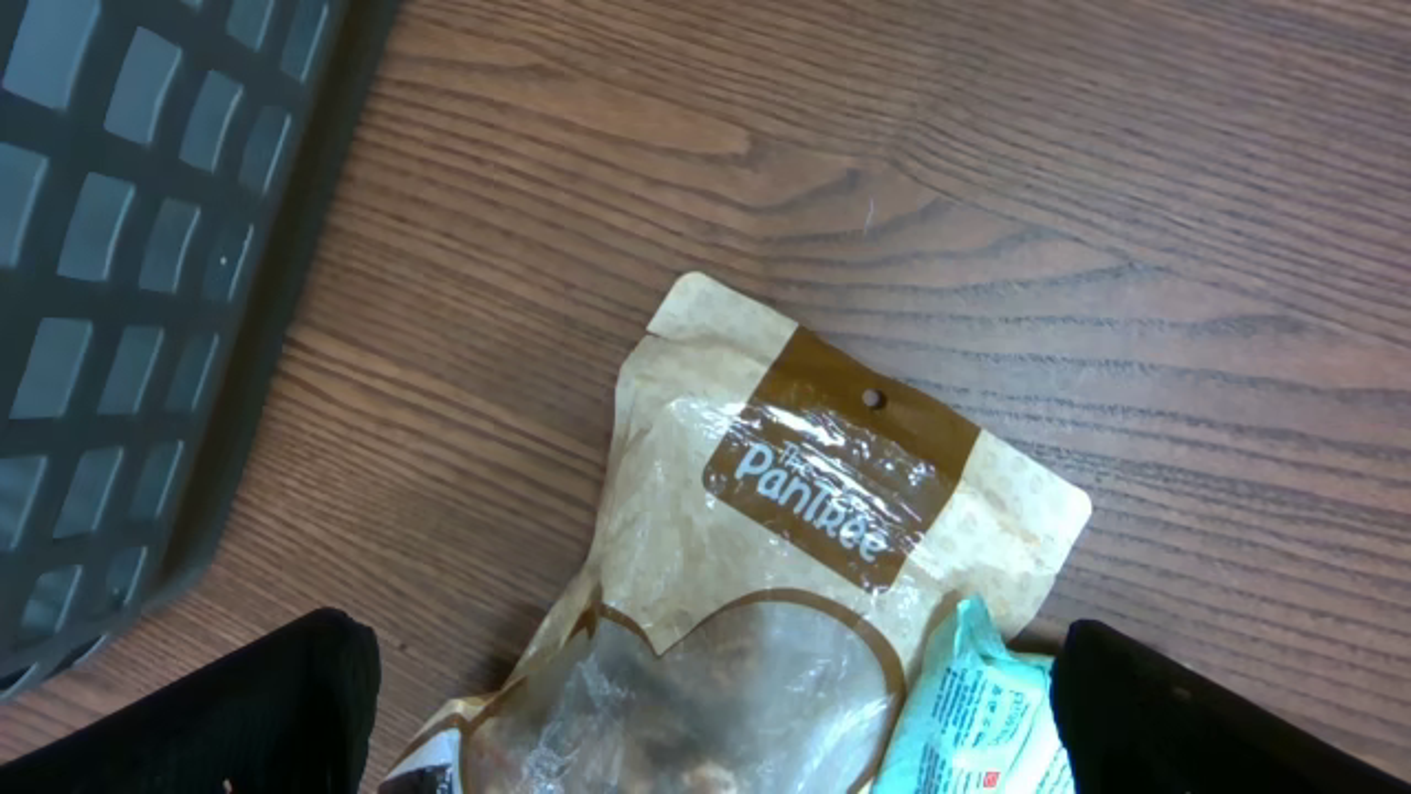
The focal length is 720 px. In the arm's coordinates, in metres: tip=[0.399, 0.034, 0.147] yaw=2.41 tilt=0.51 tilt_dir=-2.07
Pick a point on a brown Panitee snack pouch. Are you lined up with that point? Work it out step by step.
Brown Panitee snack pouch: pixel (821, 508)
Spot straight below the gripper: (758, 524)
Offset right in the picture ≈ 0.019 m
Offset up in the picture ≈ 0.005 m
Picture right, in the arm's axes = (cos(yaw), sin(yaw)) = (cos(2.41), sin(2.41)) = (-0.744, 0.668)
Picture up, in the arm's axes = (-sin(yaw), cos(yaw)) = (-0.668, -0.744)
Move = offset right × picture right + offset up × picture up = 0.019 × (-0.744, 0.668) + 0.005 × (-0.668, -0.744) = (-0.017, 0.009) m
Target = tip + move = (0.399, 0.034) + (-0.017, 0.009) = (0.382, 0.043) m
Distance to move = √((-0.017)² + 0.009²) = 0.019 m
Lined up (within 0.02 m)? 0.019 < 0.02, so yes
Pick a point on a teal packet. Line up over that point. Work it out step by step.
Teal packet: pixel (977, 742)
Spot straight below the gripper: (758, 524)
Offset right in the picture ≈ 0.064 m
Offset up in the picture ≈ -0.059 m
Picture right, in the arm's axes = (cos(yaw), sin(yaw)) = (cos(2.41), sin(2.41)) = (-0.744, 0.668)
Picture up, in the arm's axes = (-sin(yaw), cos(yaw)) = (-0.668, -0.744)
Move = offset right × picture right + offset up × picture up = 0.064 × (-0.744, 0.668) + (-0.059) × (-0.668, -0.744) = (-0.008, 0.087) m
Target = tip + move = (0.399, 0.034) + (-0.008, 0.087) = (0.391, 0.121) m
Distance to move = √((-0.008)² + 0.087²) = 0.087 m
Already lined up (within 0.02 m)? 0.087 ≥ 0.02, so no
